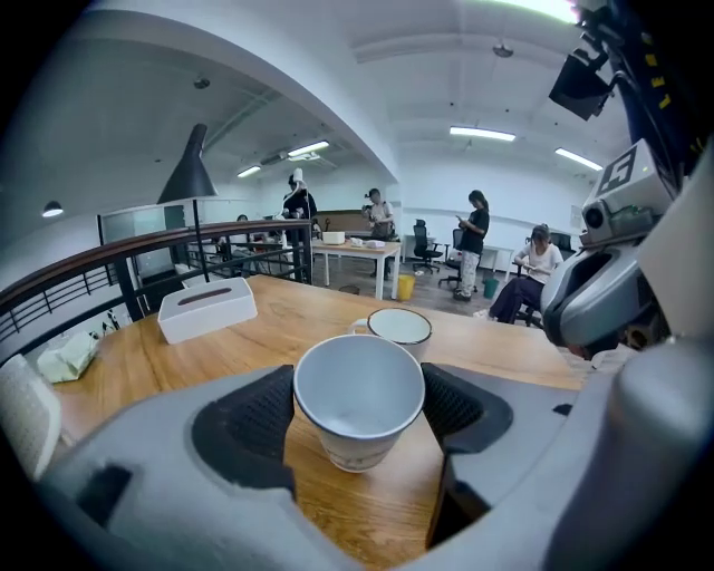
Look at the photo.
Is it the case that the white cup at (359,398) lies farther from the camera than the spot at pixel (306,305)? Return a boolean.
false
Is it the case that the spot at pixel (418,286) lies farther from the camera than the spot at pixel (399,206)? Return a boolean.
false
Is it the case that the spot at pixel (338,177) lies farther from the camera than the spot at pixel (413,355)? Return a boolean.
true
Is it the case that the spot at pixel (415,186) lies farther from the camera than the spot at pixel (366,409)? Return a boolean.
true
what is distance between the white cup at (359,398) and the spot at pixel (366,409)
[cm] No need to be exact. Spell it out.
one centimetre
